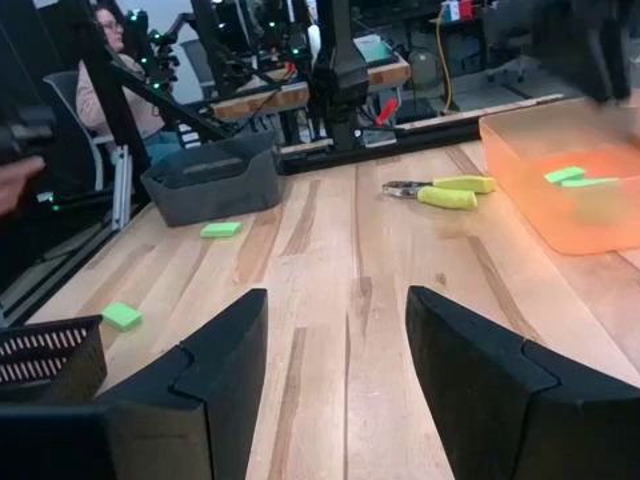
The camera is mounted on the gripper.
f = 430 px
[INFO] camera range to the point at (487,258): 40.2 cm.
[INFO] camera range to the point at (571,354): 28.4 cm.
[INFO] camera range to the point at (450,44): 446.1 cm.
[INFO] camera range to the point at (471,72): 458.2 cm.
